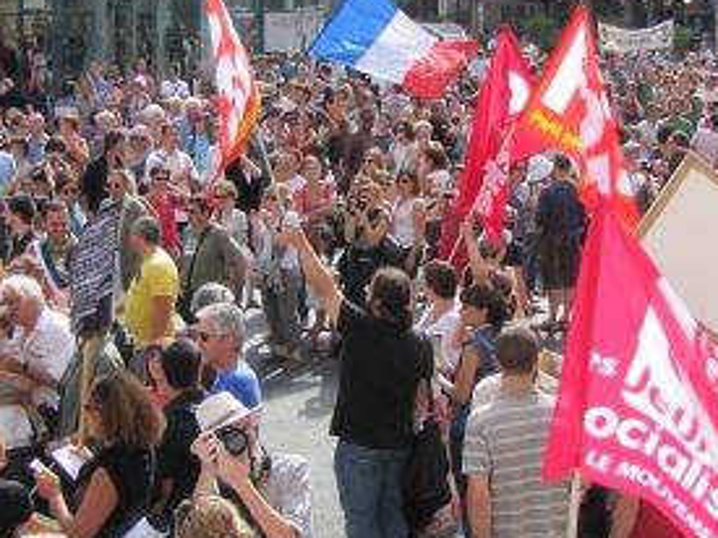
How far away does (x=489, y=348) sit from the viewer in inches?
350

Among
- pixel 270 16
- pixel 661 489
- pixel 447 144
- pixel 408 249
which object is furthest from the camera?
pixel 270 16

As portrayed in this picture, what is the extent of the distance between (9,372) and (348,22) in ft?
27.6

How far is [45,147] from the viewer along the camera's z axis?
17.1m

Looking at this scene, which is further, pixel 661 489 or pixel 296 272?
pixel 296 272

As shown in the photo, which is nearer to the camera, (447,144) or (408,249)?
(408,249)

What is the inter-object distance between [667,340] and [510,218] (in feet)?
33.4

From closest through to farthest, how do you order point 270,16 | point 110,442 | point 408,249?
point 110,442 < point 408,249 < point 270,16

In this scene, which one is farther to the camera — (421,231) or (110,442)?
(421,231)

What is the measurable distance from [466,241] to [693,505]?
6.79 m

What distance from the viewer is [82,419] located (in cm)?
744

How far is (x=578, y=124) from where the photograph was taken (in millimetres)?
10940

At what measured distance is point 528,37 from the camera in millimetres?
48944

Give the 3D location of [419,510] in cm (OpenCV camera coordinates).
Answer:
(31, 123, 880)

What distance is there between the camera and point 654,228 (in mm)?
7534

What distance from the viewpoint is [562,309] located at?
15.0 meters

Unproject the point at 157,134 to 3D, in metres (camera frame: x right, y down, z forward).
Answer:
(-1.91, -1.28, 16.42)

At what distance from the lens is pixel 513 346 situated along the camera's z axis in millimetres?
6636

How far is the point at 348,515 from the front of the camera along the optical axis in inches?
331

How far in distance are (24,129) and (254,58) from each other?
52.5 ft

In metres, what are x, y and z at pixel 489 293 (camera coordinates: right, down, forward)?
(0.62, 0.12, 8.17)

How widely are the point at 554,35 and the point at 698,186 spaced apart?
42652 millimetres

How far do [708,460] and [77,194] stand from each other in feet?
33.4
